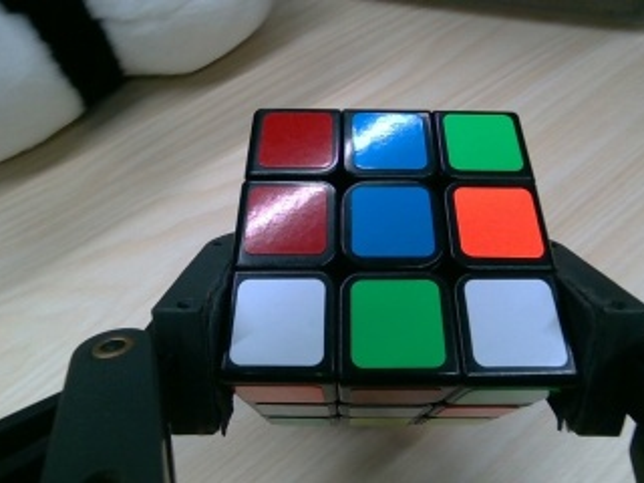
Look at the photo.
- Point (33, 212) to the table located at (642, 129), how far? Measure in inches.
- 11.1 in
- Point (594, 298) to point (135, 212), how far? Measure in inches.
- 7.1 in
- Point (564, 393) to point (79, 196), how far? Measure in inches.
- 8.1 in
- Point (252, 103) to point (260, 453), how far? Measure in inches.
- 6.4 in
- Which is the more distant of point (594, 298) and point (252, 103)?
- Point (252, 103)
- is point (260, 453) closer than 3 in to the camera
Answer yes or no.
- No
